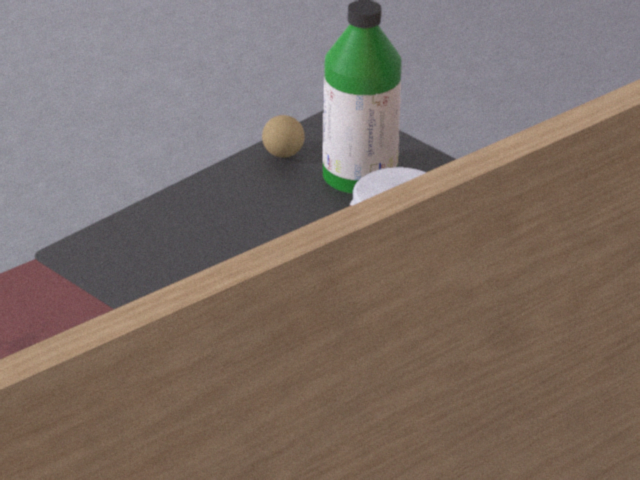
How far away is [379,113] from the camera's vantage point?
209.3 centimetres

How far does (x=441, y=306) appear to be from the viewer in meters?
1.287

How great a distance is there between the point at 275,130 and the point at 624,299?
2.641 feet

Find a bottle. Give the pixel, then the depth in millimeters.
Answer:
(361, 100), 2081 millimeters

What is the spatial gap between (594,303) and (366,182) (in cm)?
59.5

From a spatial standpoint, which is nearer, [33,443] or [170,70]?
[33,443]

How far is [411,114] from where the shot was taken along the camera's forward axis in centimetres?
354.9

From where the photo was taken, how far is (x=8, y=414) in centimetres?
110.3

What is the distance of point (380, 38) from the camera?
81.68 inches

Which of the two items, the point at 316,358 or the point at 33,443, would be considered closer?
the point at 33,443

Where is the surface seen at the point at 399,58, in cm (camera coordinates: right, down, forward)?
(7.2, -16.4, 209.4)

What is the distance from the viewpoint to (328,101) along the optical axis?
2103 mm

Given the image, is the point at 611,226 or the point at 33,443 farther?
the point at 611,226

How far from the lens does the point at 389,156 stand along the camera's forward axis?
2.127 meters

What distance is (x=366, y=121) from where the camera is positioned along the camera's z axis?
6.868 ft

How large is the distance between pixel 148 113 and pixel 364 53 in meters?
1.503

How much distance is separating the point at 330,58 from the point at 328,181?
0.410ft

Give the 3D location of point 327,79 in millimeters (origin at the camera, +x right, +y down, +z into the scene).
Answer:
(7, -145, 2094)
